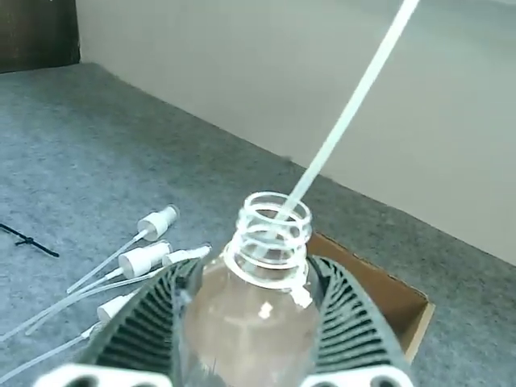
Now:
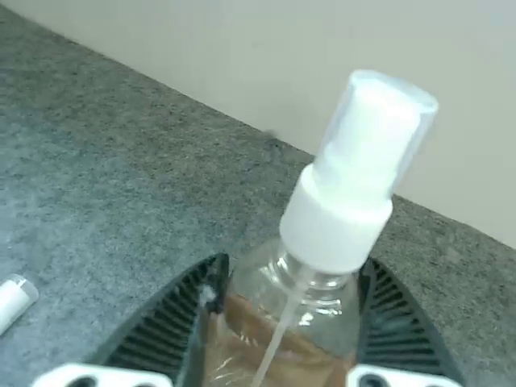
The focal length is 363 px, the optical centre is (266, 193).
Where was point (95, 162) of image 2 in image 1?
[188, 166]
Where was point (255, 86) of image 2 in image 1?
[278, 130]
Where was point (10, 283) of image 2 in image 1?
[165, 208]
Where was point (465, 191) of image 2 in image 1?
[397, 189]
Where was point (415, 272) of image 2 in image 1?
[367, 228]
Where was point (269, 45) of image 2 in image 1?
[288, 107]
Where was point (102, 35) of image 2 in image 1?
[183, 98]
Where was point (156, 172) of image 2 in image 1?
[222, 173]
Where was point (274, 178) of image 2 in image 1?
[289, 180]
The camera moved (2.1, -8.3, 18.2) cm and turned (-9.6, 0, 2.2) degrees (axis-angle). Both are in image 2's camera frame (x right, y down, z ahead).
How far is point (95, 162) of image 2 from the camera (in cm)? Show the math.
Match in image 1: (188, 166)
Lens distortion: small
Without the rotation = (188, 166) rotated by (9.6, 0, -2.2) degrees = (184, 107)
Parallax in x = 184 - 95 = 89 px
Pixels from centre = 184 - 266 = -82 px
Depth = (focal length * move right - pixels from centre * move ahead) / parallax = (363 * 2.1 - (-82) * 18.2) / 89 = (762.3 - (-1492.4)) / 89 = 2254.7 / 89 = 25.3 cm
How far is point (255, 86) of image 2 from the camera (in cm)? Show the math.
Match in image 1: (278, 130)
Lens distortion: small
Without the rotation = (278, 130) rotated by (9.6, 0, -2.2) degrees = (275, 64)
Parallax in y = 64 - 86 = -22 px
Pixels from centre = 64 - 193 = -129 px
Depth = (focal length * move down - pixels from centre * move ahead) / parallax = (363 * (-8.3) - (-129) * 18.2) / (-22) = (-3012.9 - (-2347.8)) / (-22) = -665.1 / (-22) = 30.2 cm
